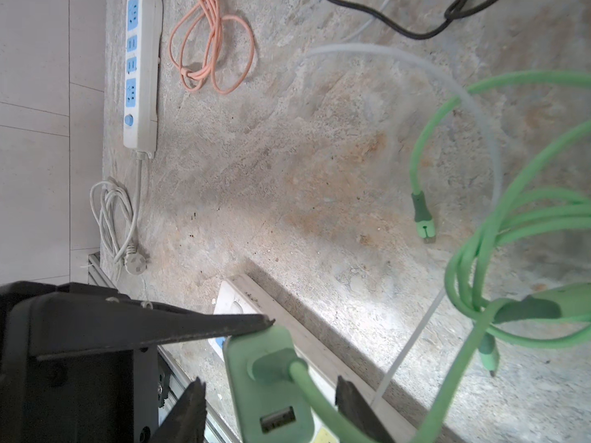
Someone named the side of the green plug at 424,222 that the white power strip at 241,297 is on and got it right. Which side did they name, left or right? Left.
Scanning the image column by column from left to right, which do you reach first, the white power strip at 241,297 or the green plug at 424,222? The white power strip.
